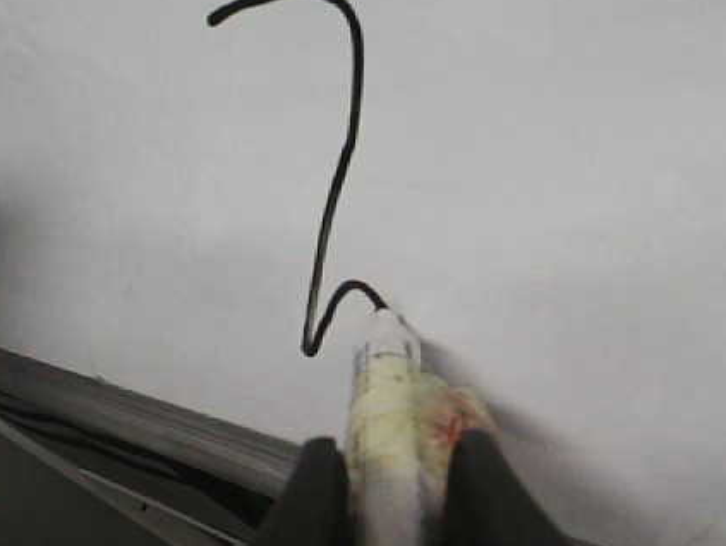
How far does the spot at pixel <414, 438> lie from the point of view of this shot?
approximately 0.114 m
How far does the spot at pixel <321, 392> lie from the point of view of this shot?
approximately 0.238 m
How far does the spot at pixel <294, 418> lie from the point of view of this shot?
approximately 0.251 m
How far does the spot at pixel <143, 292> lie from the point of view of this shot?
approximately 0.280 m
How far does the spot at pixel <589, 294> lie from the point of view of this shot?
approximately 0.170 m
